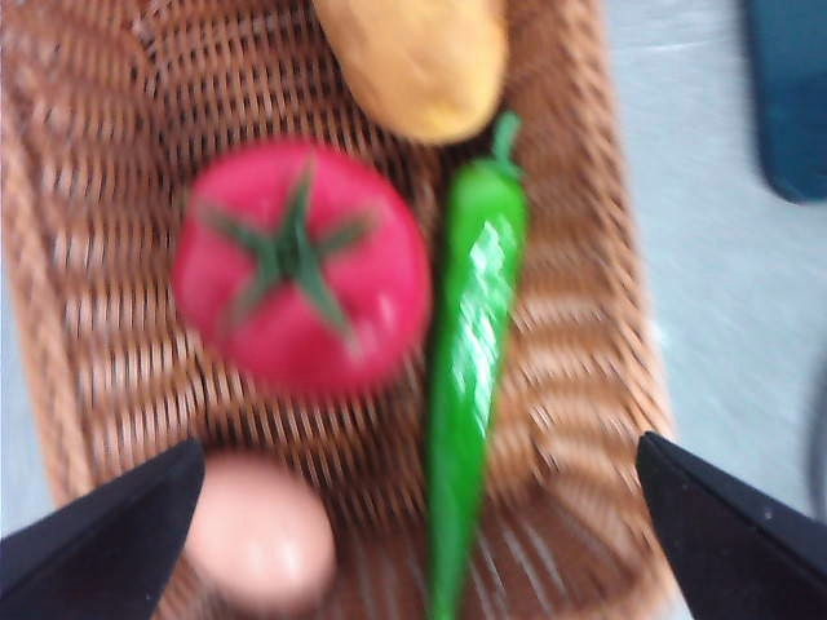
- Is the green pepper located at (471, 336) leftward or rightward of the gripper?
- Right
- What direction, left or right, puts the gripper in line with the basket located at (567, 322)?
- Right
- How much approach distance remains between the fingertips and the basket located at (567, 322)?
- About 0.093 m
- What lateral correction lines the TCP up with the orange-yellow fruit located at (416, 62)?
- 0.003 m to the left
- How far would the fingers have to move in a straight line to touch the tomato located at (300, 269)?
- About 0.072 m
